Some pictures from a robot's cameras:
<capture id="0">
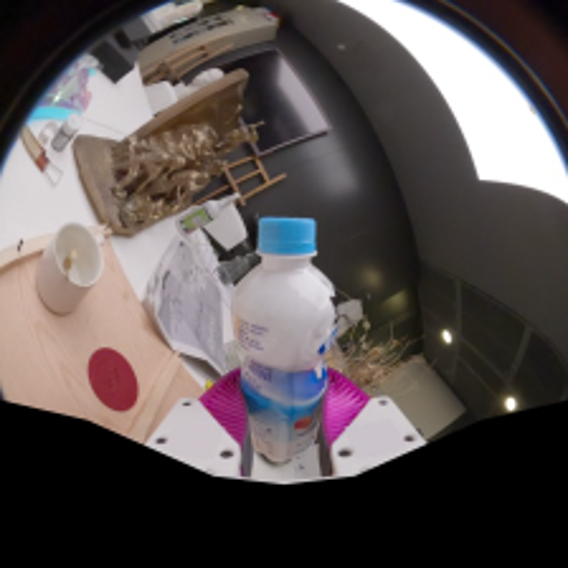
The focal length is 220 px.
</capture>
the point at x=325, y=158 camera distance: 217 cm
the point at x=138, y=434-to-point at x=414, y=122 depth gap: 120 cm
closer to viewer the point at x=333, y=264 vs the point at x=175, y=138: the point at x=175, y=138
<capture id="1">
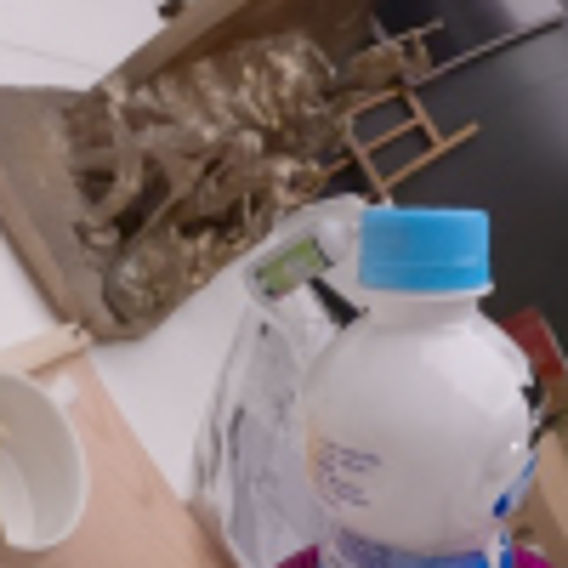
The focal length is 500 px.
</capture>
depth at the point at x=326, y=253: 67 cm
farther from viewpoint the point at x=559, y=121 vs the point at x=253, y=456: the point at x=559, y=121
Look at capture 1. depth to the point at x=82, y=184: 42 cm
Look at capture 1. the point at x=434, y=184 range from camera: 224 cm
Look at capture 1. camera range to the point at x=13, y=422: 23 cm
